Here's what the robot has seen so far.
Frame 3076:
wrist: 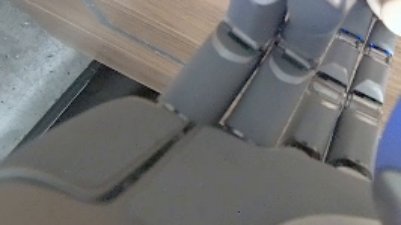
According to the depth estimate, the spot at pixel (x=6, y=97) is 76.9 cm from the camera.
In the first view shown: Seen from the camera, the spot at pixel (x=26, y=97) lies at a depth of 80.0 cm.
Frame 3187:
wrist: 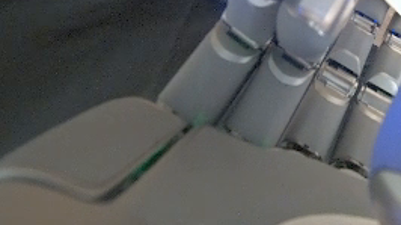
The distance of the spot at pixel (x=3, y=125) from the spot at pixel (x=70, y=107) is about 9.6 cm.
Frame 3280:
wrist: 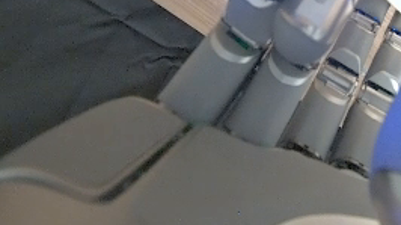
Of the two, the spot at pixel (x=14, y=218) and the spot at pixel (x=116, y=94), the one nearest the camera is the spot at pixel (x=14, y=218).
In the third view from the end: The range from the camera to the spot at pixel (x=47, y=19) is 64.1 cm.
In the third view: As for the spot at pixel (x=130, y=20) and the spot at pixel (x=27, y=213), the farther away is the spot at pixel (x=130, y=20).
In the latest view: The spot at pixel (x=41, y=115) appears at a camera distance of 59.6 cm.
